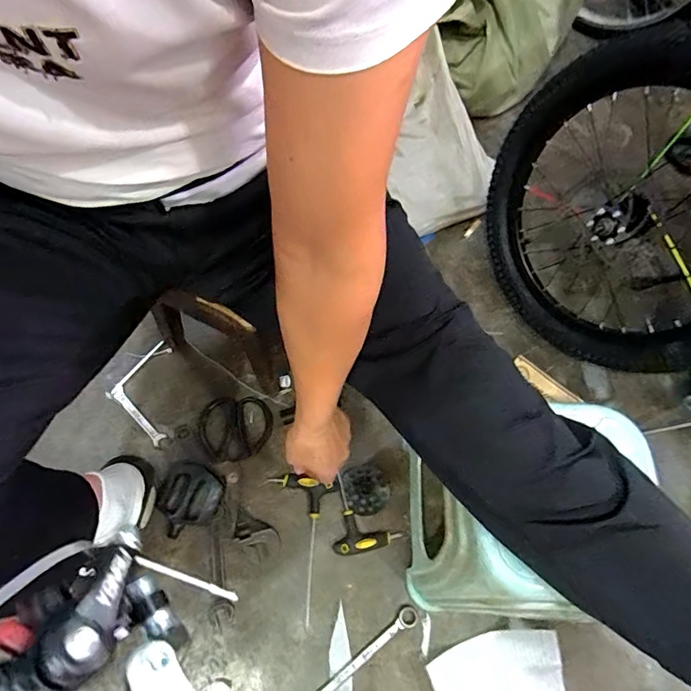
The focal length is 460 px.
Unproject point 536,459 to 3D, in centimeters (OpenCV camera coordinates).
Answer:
(17.4, 10.6, 42.9)

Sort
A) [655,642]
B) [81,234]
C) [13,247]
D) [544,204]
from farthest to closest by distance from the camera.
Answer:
[544,204] > [655,642] > [81,234] > [13,247]

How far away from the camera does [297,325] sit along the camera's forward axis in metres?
0.40

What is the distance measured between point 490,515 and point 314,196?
1.184 ft

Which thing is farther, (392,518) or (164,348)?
(164,348)

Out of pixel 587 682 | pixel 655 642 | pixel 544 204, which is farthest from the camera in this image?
pixel 544 204

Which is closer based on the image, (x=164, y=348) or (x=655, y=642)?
(x=655, y=642)

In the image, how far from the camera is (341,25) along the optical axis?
198mm

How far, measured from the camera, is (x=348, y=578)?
64.8 centimetres

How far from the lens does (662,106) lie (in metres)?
0.60

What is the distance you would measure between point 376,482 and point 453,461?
10.11 inches

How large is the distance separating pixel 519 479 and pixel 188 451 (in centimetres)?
50.2

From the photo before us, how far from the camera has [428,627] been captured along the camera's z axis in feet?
2.10

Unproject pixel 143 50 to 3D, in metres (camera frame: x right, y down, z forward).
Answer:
(-0.087, -0.127, 0.198)

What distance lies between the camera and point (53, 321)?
347 millimetres

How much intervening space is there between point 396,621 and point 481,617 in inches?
4.77

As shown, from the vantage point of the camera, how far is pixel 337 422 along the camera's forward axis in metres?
0.56

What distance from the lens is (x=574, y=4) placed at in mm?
1011

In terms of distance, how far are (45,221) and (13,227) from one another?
23 millimetres

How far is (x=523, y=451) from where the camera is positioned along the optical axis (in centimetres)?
43.4

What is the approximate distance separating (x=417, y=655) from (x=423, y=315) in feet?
1.58

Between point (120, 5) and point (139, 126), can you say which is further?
point (139, 126)

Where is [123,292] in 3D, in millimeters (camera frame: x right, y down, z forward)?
(-202, -48, 412)
